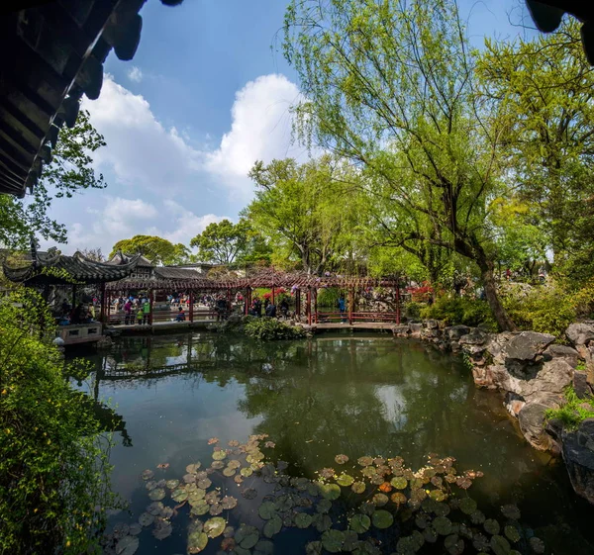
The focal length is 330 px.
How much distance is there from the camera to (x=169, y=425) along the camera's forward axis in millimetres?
5766

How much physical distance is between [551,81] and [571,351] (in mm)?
4874

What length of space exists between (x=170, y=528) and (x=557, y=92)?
31.9 ft

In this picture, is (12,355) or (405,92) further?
(405,92)

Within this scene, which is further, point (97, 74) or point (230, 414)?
point (230, 414)

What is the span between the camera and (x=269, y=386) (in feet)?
26.2

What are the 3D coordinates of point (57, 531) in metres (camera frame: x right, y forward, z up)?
(-1.99, 2.73, -2.12)

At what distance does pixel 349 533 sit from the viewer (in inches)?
126

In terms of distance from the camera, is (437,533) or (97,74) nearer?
(97,74)

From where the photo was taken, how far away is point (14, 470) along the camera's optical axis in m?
2.47

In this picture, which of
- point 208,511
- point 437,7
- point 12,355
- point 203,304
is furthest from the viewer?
point 203,304

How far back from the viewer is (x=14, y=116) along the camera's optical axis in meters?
1.53

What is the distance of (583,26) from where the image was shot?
3.24 feet

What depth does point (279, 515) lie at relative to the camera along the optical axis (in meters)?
3.45

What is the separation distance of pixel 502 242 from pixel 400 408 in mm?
9594

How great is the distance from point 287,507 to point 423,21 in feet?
26.5

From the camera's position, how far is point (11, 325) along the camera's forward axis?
3029 mm

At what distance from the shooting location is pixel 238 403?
6.88m

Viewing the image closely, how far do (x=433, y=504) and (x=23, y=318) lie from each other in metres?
4.89

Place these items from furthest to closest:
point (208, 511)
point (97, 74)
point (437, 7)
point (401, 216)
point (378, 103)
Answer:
point (401, 216) > point (378, 103) > point (437, 7) > point (208, 511) > point (97, 74)

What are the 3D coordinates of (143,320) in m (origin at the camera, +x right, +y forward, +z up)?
(-7.35, 15.68, -2.03)

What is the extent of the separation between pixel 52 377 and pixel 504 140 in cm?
931

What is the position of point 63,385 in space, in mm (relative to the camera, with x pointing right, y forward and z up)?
(-2254, 3176, -1043)
